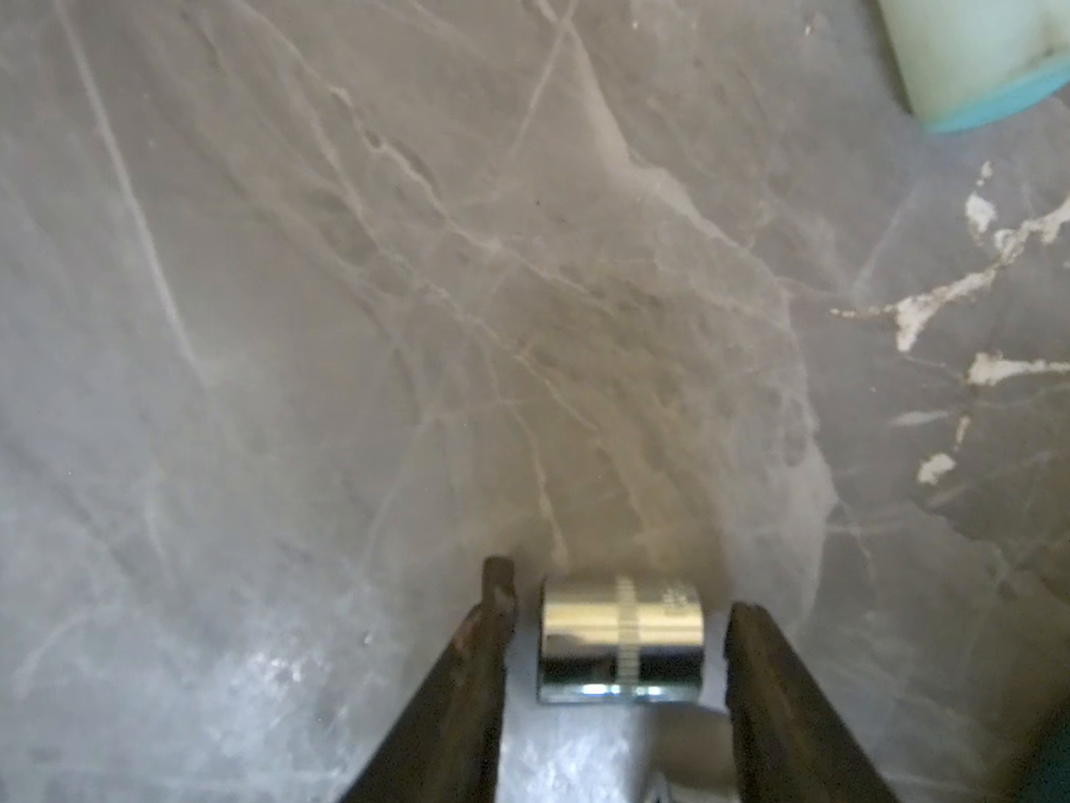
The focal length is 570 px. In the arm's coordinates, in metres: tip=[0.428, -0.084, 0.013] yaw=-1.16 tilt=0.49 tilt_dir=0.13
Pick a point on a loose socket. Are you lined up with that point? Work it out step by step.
Loose socket: pixel (622, 637)
Going straight down, the gripper lands at: (607, 638)
Offset right in the image: about 0.002 m
Offset up in the image: about 0.004 m
Image right, in the arm's axes = (cos(yaw), sin(yaw)) = (cos(-1.16), sin(-1.16)) = (0.399, -0.917)
Image up, in the arm's axes = (-sin(yaw), cos(yaw)) = (0.917, 0.399)
Move = offset right * image right + offset up * image up = 0.002 * (0.399, -0.917) + 0.004 * (0.917, 0.399) = (0.004, 0.000) m
Target = tip + move = (0.428, -0.084) + (0.004, 0.000) = (0.432, -0.084) m
Distance to move = sqrt(0.004^2 + 0.000^2) = 0.004 m
Lined up (within 0.02 m)? 0.004 < 0.02, so yes
